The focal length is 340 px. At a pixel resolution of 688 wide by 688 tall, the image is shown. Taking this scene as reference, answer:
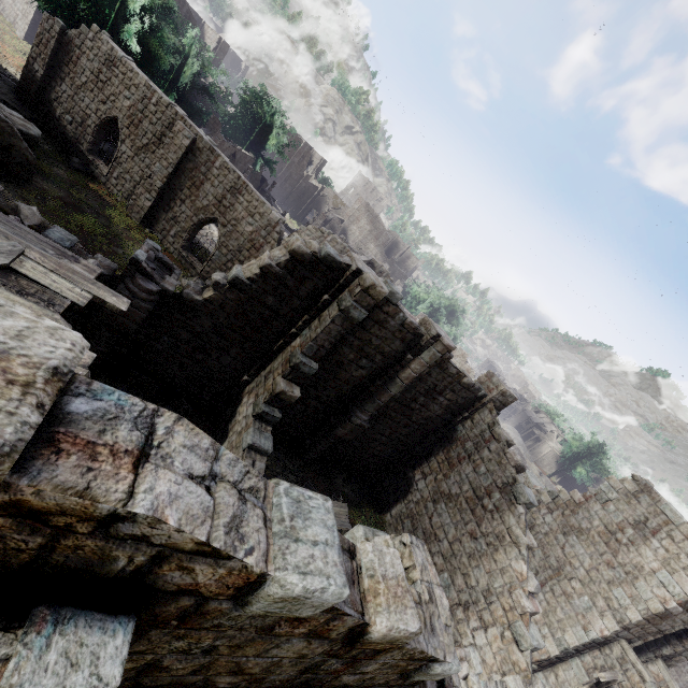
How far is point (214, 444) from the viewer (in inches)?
86.7

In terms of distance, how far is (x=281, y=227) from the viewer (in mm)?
19500

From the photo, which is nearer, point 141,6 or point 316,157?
point 141,6

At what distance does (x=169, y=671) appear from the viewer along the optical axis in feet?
9.14

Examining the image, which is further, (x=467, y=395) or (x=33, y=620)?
(x=467, y=395)

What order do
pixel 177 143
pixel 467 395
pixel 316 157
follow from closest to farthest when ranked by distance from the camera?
pixel 467 395, pixel 177 143, pixel 316 157

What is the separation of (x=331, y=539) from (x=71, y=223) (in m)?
19.9

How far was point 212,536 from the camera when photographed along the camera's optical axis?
5.91 ft

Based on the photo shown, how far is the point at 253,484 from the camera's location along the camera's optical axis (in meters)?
2.39

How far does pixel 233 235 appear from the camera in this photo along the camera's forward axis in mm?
20156

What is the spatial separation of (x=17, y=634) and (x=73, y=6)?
1447 inches

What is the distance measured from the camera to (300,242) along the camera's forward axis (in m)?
10.6

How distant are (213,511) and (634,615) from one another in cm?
1771

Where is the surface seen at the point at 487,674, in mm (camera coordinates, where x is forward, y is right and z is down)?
(11023, 4599, 10593)

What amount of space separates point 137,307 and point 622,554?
19.8m

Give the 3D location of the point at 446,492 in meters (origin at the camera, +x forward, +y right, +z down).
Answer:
(15.04, 4.49, 6.51)

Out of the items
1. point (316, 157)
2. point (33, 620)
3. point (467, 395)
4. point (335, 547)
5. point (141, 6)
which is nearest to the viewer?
point (33, 620)

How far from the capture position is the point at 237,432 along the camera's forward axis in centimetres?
1144

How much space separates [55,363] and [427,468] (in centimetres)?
1679

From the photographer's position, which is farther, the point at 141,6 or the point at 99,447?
the point at 141,6

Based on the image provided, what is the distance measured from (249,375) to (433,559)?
1048 centimetres

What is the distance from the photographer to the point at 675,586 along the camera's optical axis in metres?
12.1

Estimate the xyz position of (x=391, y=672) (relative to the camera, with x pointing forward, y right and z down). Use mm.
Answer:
(4262, 593, 4069)
